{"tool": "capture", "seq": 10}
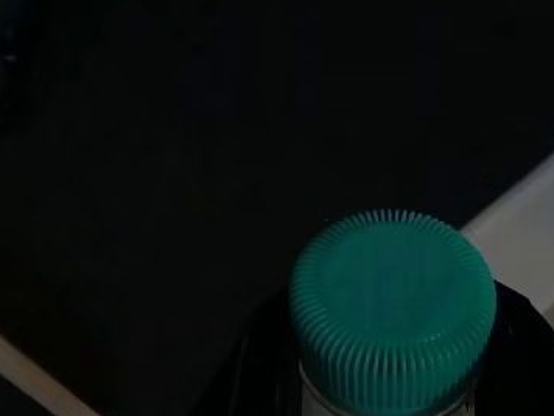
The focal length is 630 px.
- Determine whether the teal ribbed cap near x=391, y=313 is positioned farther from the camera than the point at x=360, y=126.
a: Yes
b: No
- b
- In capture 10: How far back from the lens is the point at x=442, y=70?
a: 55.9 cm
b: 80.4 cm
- a
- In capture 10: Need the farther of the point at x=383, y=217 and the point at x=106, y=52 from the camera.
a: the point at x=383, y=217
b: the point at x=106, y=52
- b
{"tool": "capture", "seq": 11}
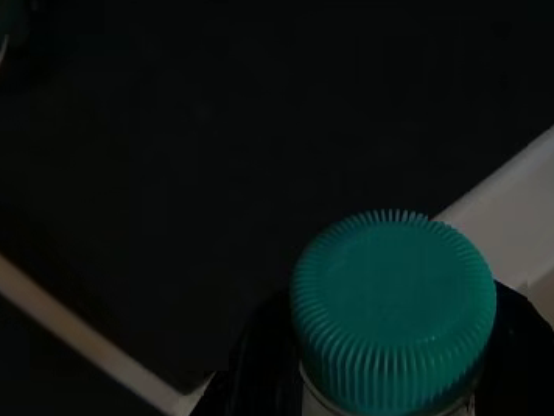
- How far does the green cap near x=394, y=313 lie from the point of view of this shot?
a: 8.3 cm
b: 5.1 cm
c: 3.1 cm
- a
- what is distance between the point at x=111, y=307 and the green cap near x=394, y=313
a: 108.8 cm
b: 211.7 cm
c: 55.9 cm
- c
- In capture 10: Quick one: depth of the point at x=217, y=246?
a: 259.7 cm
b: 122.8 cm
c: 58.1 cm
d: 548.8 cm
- c
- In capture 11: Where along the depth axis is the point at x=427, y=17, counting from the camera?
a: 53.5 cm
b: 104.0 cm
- a
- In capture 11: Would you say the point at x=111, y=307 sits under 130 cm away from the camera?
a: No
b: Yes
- b
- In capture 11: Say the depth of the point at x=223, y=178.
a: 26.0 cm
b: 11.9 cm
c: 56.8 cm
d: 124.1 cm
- c
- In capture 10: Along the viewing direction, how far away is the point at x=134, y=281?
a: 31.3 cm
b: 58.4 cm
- b
